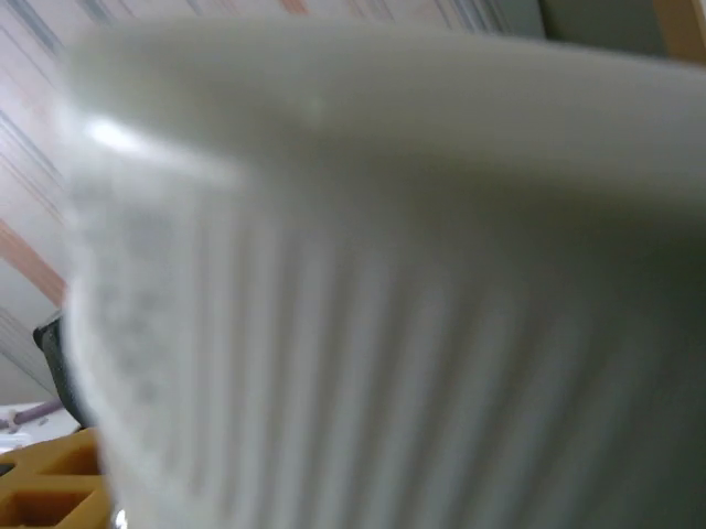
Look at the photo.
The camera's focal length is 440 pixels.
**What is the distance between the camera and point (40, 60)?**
About 57.8cm

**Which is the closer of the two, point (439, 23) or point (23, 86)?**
Point (23, 86)

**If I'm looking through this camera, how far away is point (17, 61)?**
About 57.1cm

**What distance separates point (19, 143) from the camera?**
About 58.4cm

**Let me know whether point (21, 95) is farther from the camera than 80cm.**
No

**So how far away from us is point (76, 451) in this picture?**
About 6.9cm

